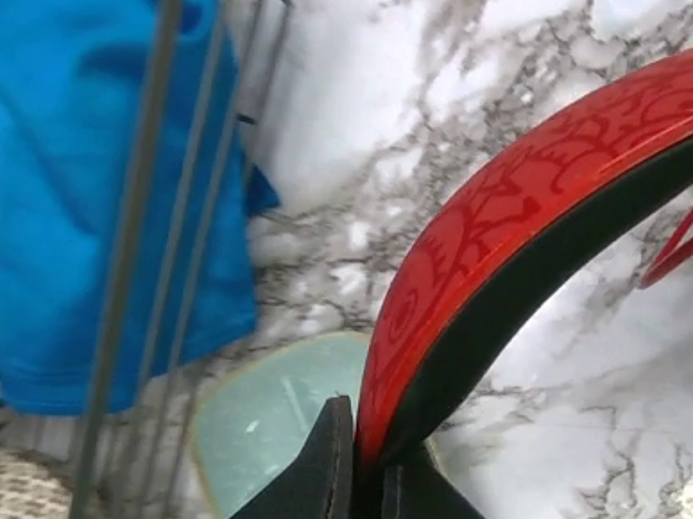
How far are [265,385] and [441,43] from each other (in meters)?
0.201

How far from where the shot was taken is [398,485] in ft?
0.300

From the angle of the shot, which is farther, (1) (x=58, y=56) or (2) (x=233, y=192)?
(2) (x=233, y=192)

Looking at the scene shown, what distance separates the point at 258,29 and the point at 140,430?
245 mm

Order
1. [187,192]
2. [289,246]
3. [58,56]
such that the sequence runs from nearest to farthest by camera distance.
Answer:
[58,56] → [187,192] → [289,246]

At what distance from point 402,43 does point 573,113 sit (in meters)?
0.276

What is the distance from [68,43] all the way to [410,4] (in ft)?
0.551

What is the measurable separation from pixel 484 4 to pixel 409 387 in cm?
29.4

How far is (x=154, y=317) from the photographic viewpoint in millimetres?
322

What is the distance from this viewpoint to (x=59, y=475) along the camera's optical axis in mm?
374

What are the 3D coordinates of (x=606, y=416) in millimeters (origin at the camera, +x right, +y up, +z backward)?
(129, -78, -332)

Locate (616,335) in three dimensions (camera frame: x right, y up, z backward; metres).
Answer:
(0.132, -0.037, -0.330)

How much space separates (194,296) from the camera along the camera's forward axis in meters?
0.360

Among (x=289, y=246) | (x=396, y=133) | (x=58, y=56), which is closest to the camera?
(x=58, y=56)

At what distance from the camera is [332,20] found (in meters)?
0.386

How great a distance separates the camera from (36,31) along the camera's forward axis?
290 millimetres

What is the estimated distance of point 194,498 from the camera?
0.424 meters

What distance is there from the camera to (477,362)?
108 millimetres

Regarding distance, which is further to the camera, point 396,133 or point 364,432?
point 396,133

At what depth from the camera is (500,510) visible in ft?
1.158

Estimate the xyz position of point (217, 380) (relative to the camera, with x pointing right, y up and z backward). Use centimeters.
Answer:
(-7.5, -7.2, -41.7)

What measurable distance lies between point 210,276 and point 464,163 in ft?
0.464

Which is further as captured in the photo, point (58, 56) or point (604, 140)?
point (58, 56)
